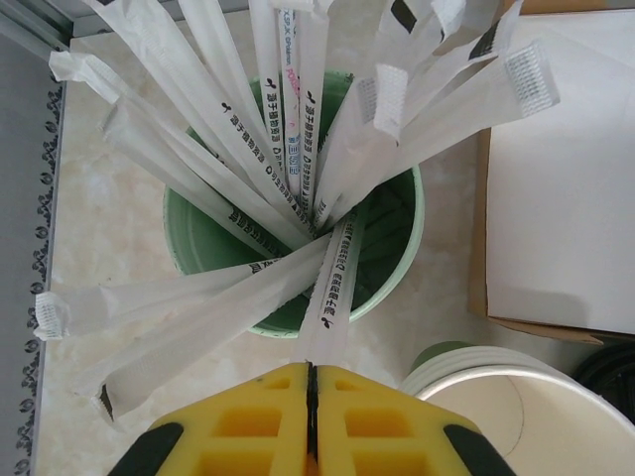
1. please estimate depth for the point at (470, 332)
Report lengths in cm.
approx. 27.1 cm
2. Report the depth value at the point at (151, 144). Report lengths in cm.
approx. 14.3 cm
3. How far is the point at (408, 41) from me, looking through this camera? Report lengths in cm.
approx. 10.7 cm
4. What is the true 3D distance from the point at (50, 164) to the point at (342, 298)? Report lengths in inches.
approx. 16.9 in
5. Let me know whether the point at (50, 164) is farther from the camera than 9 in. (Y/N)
Y
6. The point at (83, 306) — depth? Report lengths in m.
approx. 0.119 m
